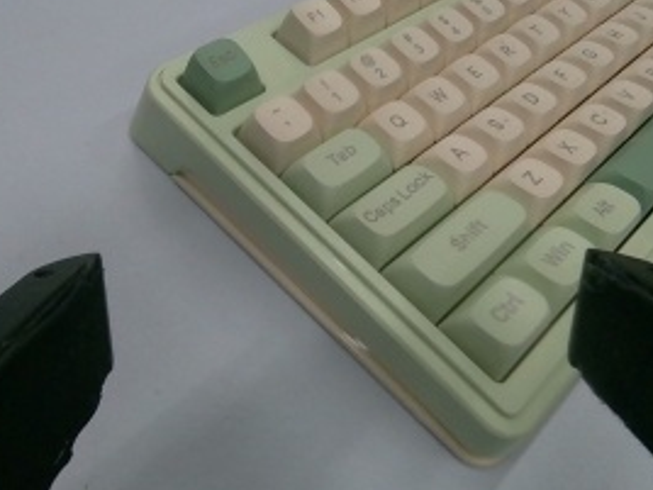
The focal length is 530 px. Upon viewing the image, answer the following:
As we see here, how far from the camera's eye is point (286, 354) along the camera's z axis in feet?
0.467

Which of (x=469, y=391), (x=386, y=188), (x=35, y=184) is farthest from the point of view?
(x=35, y=184)

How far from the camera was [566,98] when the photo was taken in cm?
17.5

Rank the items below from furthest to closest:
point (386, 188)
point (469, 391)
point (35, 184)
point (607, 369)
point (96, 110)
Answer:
point (96, 110) > point (35, 184) > point (386, 188) > point (469, 391) > point (607, 369)

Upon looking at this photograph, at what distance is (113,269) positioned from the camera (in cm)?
15.1

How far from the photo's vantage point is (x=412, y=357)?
125 millimetres

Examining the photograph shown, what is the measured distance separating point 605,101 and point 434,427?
0.120 metres

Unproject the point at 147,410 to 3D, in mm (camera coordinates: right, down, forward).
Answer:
(-45, 41, 129)

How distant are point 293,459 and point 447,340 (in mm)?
46

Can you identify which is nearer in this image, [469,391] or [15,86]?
[469,391]

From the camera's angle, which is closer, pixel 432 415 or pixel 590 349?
pixel 590 349

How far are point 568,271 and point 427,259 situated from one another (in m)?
0.036

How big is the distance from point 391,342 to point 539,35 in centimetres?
12.8

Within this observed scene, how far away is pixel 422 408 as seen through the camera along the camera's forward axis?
0.431 feet

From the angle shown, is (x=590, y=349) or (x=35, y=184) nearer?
(x=590, y=349)

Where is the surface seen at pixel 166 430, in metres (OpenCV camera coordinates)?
(-0.039, 0.045, 0.127)

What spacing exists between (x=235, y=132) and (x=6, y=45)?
0.411 ft

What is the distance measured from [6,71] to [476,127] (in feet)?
0.569

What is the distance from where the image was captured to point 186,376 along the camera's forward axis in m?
0.135

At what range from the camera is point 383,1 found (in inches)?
7.24

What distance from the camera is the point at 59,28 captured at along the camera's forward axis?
0.212m

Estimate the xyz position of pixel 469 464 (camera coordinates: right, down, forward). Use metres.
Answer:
(0.034, 0.053, 0.131)

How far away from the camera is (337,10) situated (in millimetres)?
175
